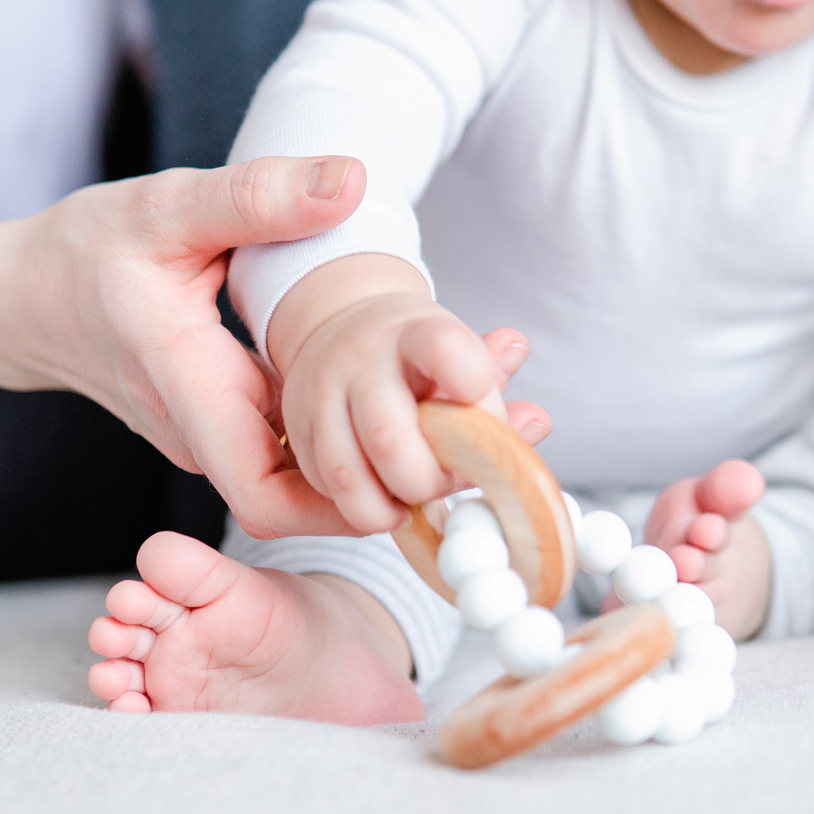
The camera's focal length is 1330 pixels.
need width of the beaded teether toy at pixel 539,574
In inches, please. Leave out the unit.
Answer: 2.9
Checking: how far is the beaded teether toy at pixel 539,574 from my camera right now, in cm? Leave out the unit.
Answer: 35.5
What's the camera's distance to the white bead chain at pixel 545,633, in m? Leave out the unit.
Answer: 0.338
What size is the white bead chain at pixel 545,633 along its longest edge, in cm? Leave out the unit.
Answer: 8.7
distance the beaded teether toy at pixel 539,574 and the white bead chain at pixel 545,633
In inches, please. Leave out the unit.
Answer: 0.9
